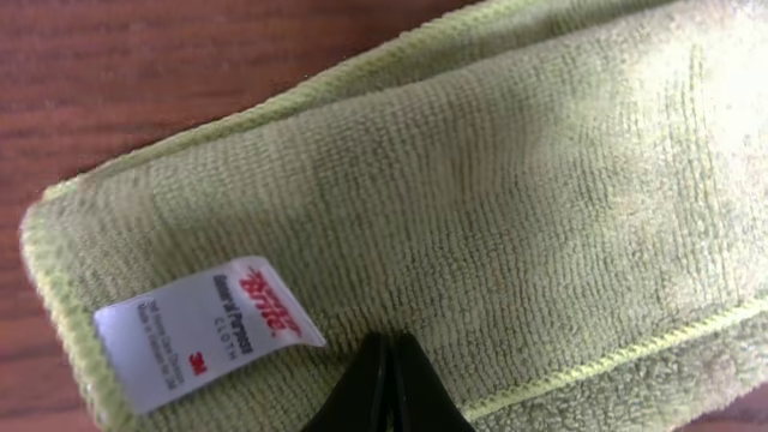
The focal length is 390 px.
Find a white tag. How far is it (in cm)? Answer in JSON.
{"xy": [205, 330], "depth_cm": 8.5}
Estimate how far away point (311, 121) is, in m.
0.086
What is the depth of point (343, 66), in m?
0.091
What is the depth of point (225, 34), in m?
0.096
